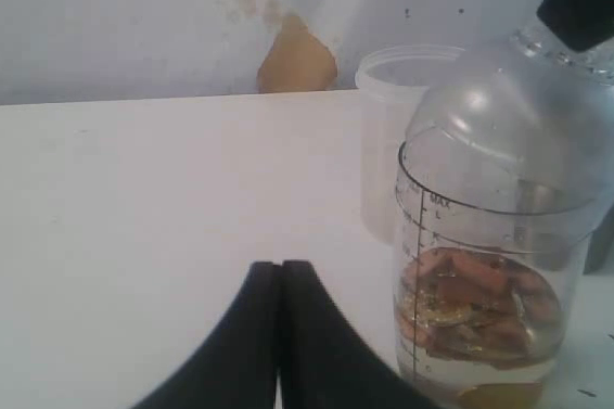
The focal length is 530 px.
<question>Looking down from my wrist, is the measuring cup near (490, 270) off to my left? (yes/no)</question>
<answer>No</answer>
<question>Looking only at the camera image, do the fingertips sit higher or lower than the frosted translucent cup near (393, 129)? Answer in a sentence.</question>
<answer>The fingertips are lower in the camera image.</answer>
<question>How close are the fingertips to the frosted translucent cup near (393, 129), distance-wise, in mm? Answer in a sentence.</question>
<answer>The frosted translucent cup near (393, 129) is located 275 mm from the end effector's fingertips.</answer>
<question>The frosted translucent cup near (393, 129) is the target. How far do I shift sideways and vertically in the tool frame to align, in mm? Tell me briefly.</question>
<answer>Go 84 mm to the right and 48 mm down.</answer>
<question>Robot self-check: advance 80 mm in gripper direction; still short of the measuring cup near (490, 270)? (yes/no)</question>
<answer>Yes</answer>
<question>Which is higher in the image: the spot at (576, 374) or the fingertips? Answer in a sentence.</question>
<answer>In the image, the fingertips appear higher than the spot at (576, 374).</answer>
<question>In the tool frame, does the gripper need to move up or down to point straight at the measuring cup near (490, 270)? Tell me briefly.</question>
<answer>Move down.</answer>
